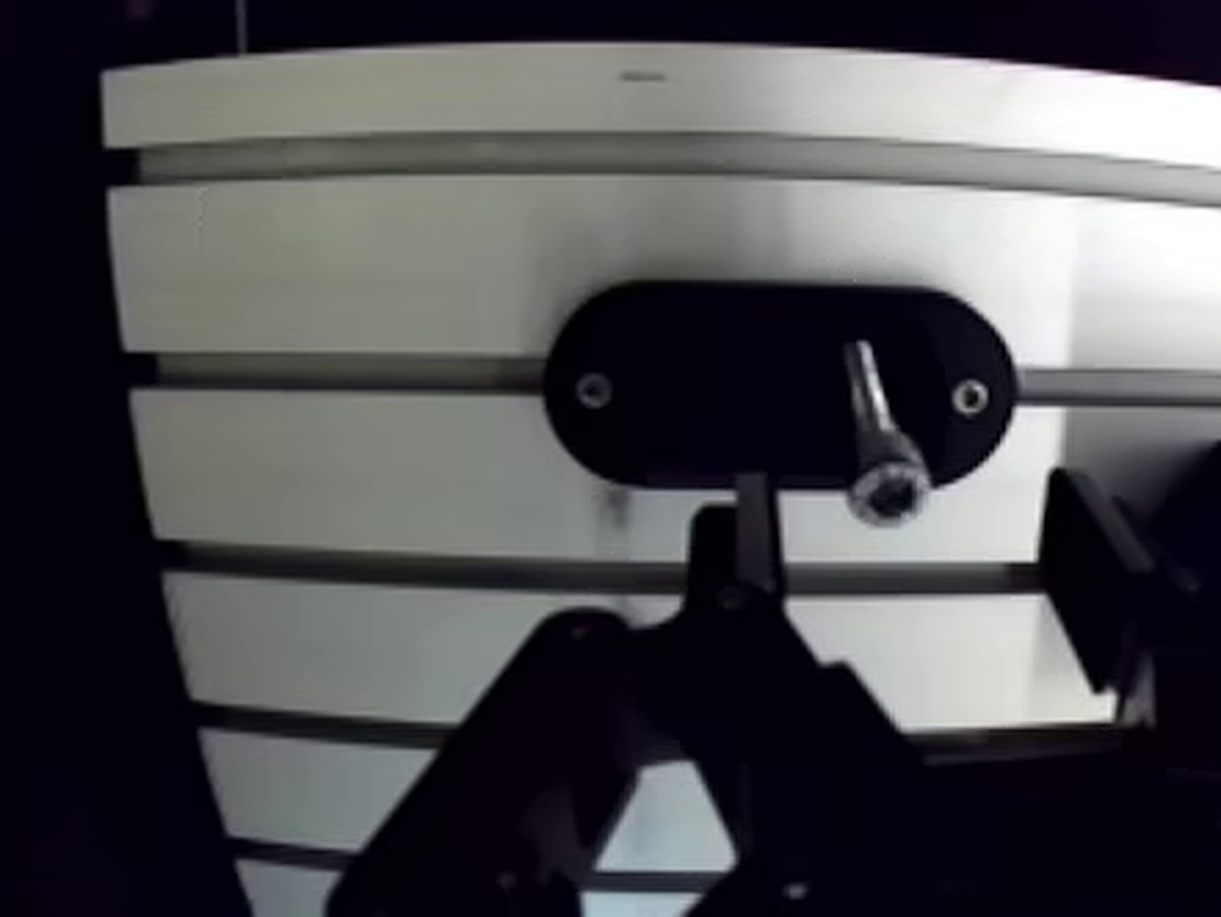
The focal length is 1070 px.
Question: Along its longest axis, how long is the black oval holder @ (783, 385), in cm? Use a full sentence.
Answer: The overall length of the black oval holder @ (783, 385) works out to 10.4 cm.

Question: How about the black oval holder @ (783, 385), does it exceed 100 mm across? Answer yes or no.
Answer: no

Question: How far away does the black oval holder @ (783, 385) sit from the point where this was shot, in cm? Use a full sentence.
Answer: The camera is separated from the black oval holder @ (783, 385) by 22.7 cm.

